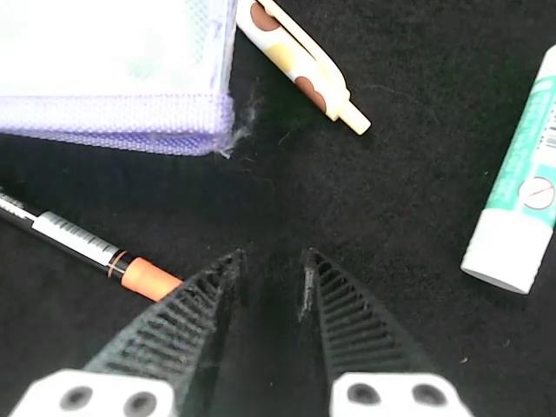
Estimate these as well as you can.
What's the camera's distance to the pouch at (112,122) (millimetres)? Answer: about 106 mm
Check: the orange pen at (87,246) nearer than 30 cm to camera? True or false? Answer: true
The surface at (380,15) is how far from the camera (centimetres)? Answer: about 15 cm
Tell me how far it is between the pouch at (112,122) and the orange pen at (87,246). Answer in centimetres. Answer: about 5 cm
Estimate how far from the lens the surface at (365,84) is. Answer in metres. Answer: about 0.15 m
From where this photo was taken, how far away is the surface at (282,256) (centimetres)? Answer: about 14 cm
